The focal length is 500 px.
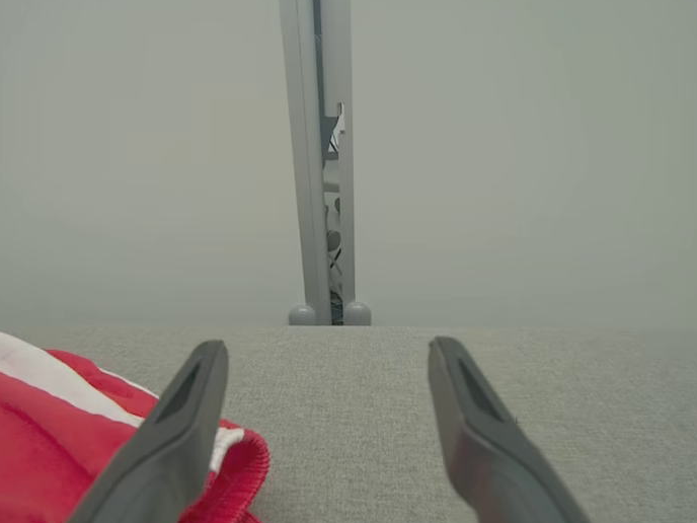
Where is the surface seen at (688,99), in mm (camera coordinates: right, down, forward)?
(374, -177, 583)

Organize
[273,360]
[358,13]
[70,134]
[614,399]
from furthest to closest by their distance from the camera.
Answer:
1. [70,134]
2. [358,13]
3. [273,360]
4. [614,399]

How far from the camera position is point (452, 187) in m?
0.64

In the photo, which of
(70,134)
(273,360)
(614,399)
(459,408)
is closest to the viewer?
(459,408)

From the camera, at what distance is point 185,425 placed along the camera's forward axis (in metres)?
0.08

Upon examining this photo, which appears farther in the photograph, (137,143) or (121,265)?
(121,265)

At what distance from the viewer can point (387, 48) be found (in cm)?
58.4

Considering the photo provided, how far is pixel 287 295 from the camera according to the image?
0.70m

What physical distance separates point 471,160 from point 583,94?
0.445 feet

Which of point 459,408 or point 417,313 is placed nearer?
point 459,408

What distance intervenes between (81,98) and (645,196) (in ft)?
2.27

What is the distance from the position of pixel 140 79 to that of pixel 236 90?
0.12m

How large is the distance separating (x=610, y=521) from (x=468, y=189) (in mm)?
472

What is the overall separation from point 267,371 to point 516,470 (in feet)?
0.89

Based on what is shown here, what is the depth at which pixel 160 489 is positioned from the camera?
0.07m

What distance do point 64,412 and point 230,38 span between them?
0.48m

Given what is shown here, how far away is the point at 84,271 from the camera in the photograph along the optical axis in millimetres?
691

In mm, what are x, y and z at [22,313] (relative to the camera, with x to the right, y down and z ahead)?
(-485, 77, 709)

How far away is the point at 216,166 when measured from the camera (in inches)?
25.05

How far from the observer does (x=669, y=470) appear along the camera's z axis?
9.49 inches

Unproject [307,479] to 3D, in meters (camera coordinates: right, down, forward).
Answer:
(-0.020, 0.106, 0.232)

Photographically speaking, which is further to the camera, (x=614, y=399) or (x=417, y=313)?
(x=417, y=313)

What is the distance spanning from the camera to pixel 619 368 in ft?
1.09
